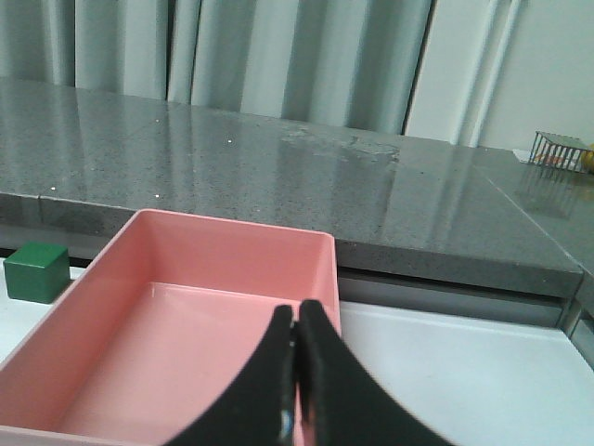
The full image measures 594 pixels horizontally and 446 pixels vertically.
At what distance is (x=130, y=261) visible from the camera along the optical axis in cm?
51.8

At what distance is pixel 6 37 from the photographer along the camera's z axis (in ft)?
3.629

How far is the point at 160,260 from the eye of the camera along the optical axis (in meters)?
0.576

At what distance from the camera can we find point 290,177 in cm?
76.0

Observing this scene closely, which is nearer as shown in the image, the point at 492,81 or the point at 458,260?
the point at 458,260

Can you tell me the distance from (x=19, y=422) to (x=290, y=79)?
98.9cm

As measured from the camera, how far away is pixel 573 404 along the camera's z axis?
489 mm

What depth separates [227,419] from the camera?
67 mm

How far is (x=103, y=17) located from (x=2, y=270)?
781 millimetres

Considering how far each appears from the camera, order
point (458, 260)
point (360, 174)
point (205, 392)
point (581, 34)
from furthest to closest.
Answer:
point (581, 34) → point (360, 174) → point (458, 260) → point (205, 392)

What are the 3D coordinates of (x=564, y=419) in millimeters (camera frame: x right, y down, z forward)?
(270, 211, 468)

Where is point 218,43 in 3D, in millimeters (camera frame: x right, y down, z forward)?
(-203, -422, 1134)

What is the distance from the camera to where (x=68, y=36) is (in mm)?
1128

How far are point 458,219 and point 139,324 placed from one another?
18.21 inches

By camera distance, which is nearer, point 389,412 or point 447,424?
point 389,412

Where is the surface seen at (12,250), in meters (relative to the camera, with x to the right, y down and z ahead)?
(-0.380, 0.049, 0.605)

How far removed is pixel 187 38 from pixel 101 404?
0.931 meters

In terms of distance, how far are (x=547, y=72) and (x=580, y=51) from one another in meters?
0.082

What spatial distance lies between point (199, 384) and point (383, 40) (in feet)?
3.211

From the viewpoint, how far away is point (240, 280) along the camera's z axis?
0.582 m

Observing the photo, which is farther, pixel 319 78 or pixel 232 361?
pixel 319 78

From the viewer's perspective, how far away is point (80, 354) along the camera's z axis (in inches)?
16.39

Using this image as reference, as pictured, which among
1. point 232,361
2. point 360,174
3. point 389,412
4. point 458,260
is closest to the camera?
point 389,412
